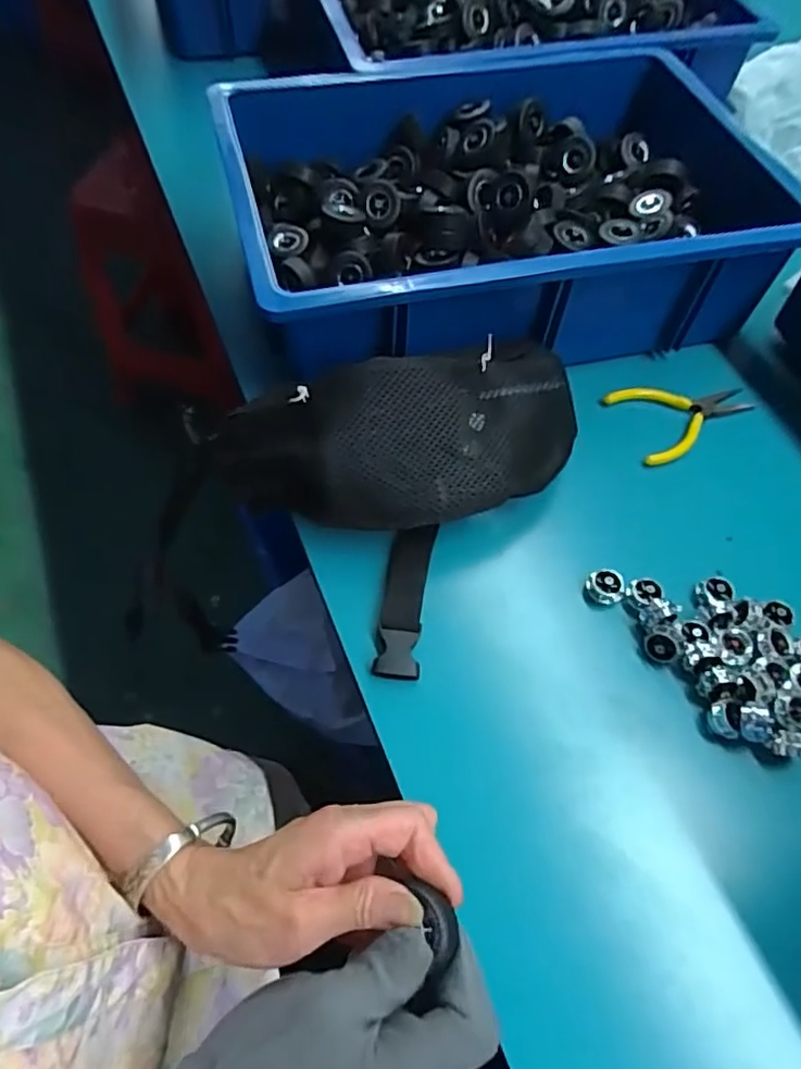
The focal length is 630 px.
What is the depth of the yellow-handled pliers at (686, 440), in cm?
53.5
